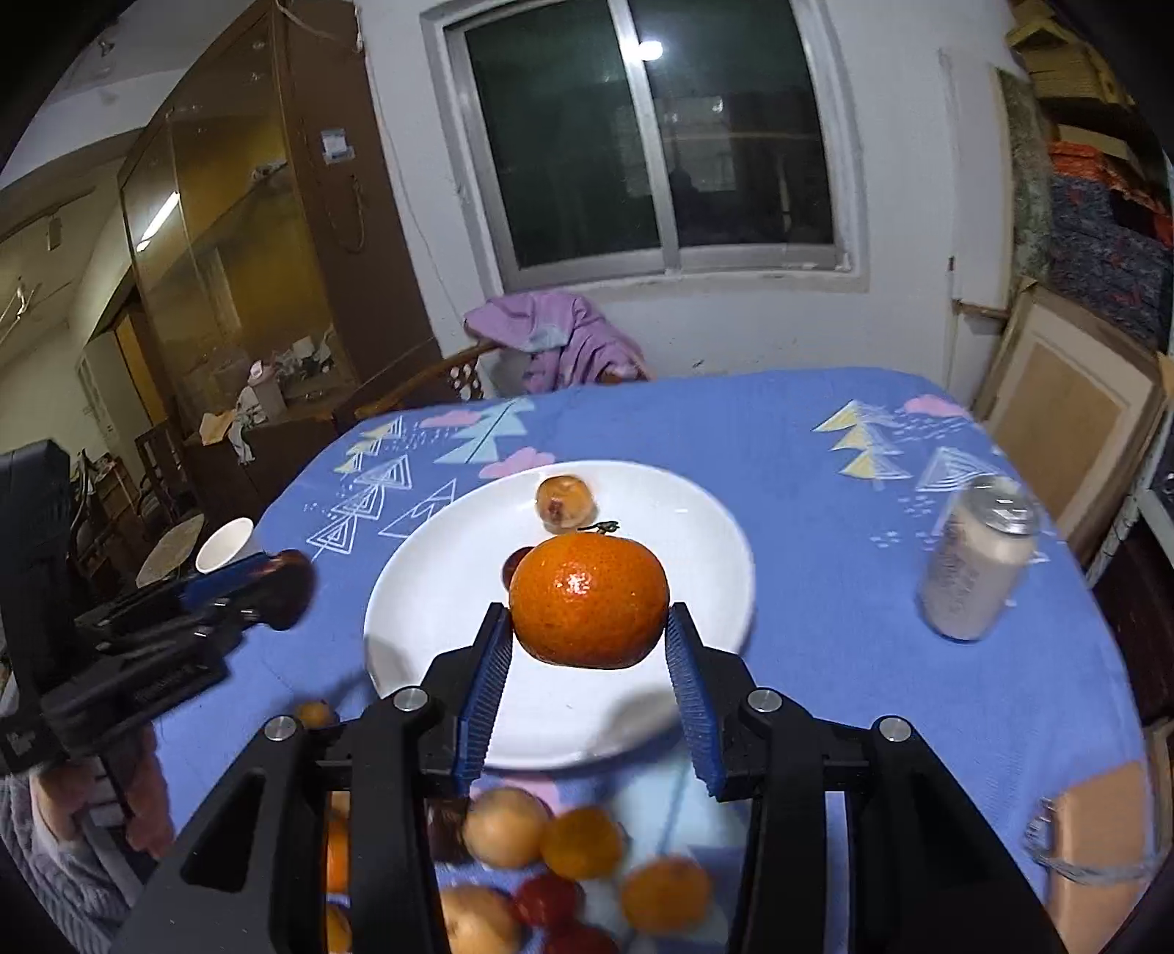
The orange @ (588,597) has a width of 4 centimetres.
